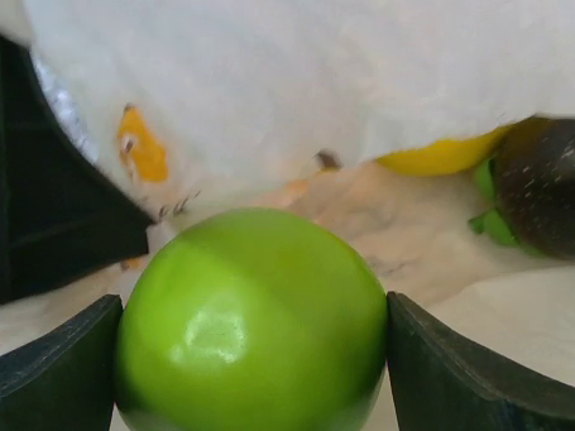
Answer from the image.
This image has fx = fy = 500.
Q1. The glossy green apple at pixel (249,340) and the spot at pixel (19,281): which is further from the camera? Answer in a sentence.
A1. I think the spot at pixel (19,281).

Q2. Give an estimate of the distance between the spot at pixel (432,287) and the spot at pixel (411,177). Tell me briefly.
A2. About 2.3 in.

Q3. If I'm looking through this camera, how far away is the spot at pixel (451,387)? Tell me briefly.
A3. Maybe 3.5 in.

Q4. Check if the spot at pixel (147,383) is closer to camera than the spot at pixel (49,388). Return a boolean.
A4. False

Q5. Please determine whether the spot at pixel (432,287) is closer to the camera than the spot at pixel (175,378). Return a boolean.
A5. False

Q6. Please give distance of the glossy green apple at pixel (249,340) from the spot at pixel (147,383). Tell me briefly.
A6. Approximately 1.1 in.

